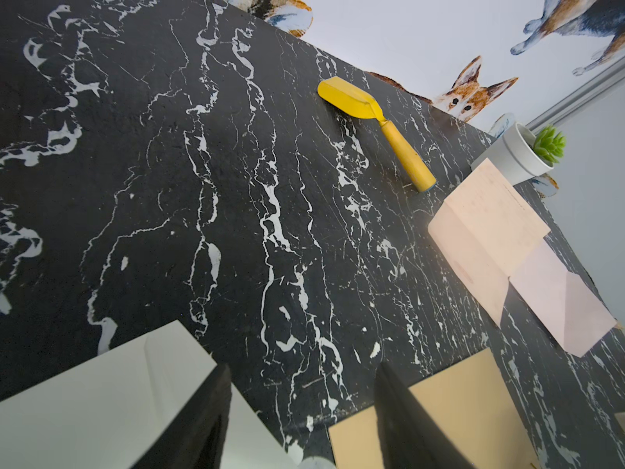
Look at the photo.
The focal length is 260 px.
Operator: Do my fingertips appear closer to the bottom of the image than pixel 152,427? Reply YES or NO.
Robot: NO.
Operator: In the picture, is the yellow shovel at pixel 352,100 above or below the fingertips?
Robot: In the picture, the yellow shovel at pixel 352,100 is above the fingertips.
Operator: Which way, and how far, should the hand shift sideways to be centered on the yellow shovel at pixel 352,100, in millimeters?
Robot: Lining my fingers up with the yellow shovel at pixel 352,100 takes a sideways move of 63 mm to the right.
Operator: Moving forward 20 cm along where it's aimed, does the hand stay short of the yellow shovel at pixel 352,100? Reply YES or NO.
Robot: YES
